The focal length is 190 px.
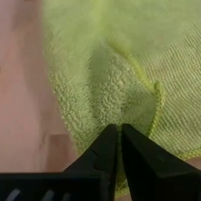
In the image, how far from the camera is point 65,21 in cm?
14.6

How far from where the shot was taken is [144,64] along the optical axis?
126 mm

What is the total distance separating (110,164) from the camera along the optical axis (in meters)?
0.063

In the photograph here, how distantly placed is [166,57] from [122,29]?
0.039m

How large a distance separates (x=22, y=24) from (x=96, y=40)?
0.221 feet

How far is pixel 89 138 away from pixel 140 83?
4.6 centimetres

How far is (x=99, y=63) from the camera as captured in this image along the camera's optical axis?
130 millimetres

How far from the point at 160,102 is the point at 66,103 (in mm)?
57

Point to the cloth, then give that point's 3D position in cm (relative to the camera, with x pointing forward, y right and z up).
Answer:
(116,99), at (11.7, 1.0, 0.1)

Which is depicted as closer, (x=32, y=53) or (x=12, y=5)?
(x=32, y=53)

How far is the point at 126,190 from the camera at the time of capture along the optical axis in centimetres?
9.7

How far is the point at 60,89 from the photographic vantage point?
0.125 metres

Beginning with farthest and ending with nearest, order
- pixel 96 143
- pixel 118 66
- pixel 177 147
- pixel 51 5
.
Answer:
1. pixel 51 5
2. pixel 118 66
3. pixel 177 147
4. pixel 96 143

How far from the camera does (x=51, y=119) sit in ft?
0.392

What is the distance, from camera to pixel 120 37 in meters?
0.138

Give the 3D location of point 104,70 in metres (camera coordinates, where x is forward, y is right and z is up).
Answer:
(0.126, 0.003, 0.019)

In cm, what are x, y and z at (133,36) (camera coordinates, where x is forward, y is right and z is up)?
(13.7, 2.3, 4.6)

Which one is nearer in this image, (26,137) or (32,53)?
(26,137)
